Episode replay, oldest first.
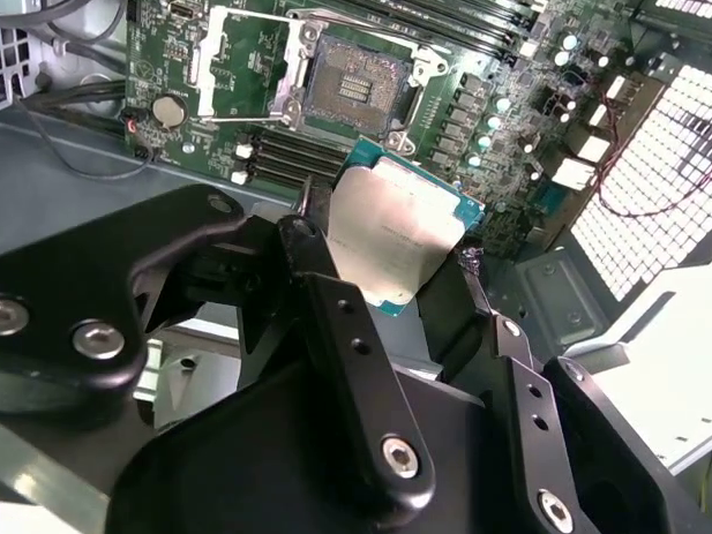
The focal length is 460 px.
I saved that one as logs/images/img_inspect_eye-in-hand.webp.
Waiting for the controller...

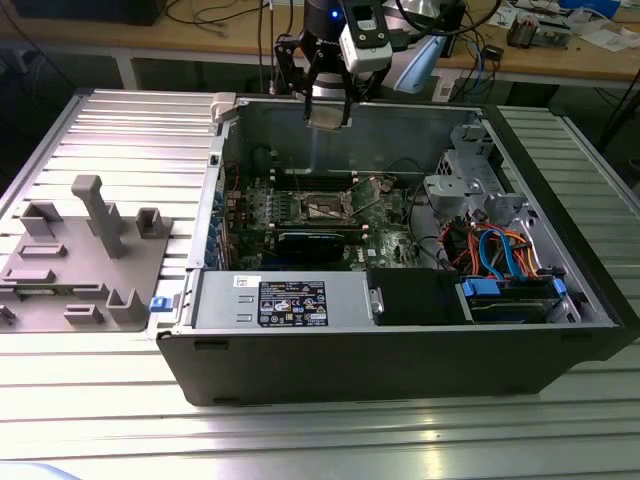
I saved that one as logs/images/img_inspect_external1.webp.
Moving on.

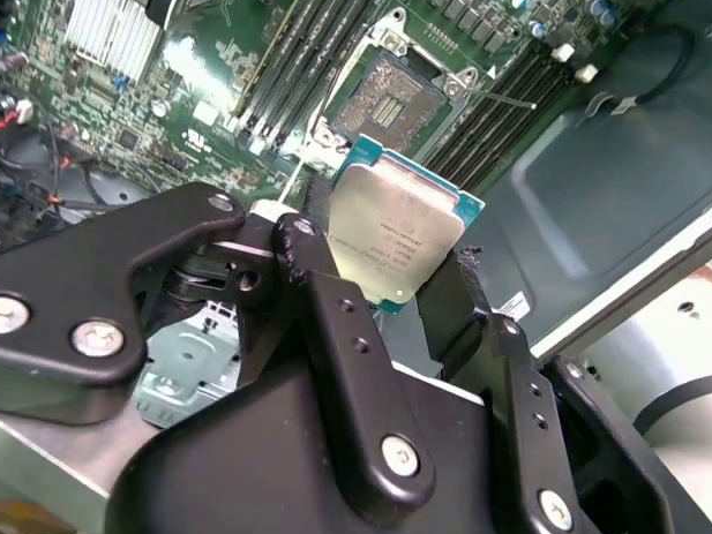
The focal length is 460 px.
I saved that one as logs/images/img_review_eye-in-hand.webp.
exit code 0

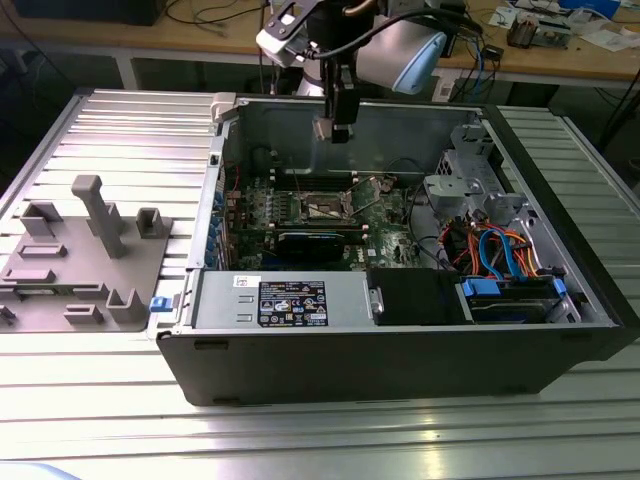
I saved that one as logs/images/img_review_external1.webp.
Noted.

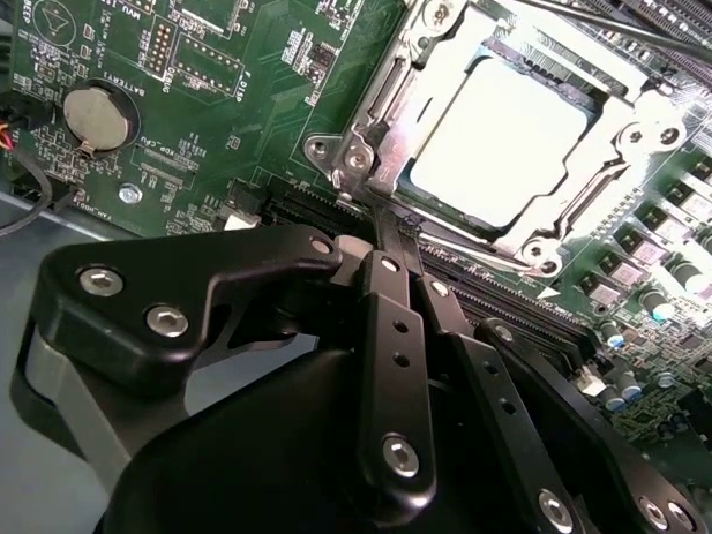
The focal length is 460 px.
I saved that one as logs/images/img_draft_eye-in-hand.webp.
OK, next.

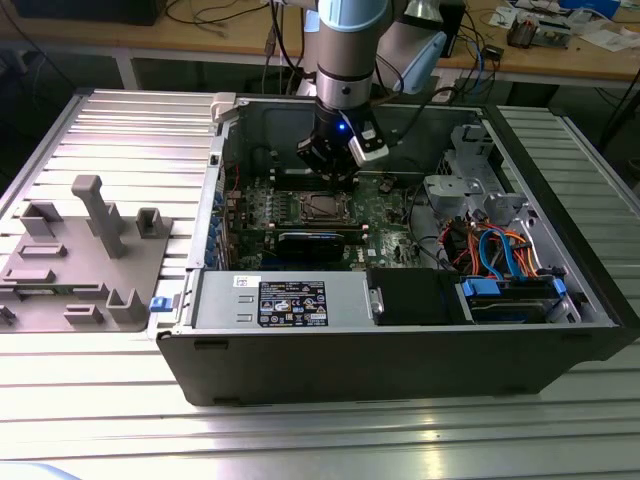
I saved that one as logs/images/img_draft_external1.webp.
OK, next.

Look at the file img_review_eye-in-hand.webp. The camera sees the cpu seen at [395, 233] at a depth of 144 millimetres.
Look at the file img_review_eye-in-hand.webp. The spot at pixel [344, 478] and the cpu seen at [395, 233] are 93 millimetres apart.
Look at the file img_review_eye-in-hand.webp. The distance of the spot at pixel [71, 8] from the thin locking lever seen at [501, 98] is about 256 millimetres.
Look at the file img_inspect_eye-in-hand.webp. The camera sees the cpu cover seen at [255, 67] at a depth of 284 millimetres.
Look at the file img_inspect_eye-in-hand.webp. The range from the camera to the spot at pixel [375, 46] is 274 millimetres.
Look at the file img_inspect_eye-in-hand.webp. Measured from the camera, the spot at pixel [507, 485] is 73 millimetres away.
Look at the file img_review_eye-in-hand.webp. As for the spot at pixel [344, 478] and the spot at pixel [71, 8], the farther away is the spot at pixel [71, 8].
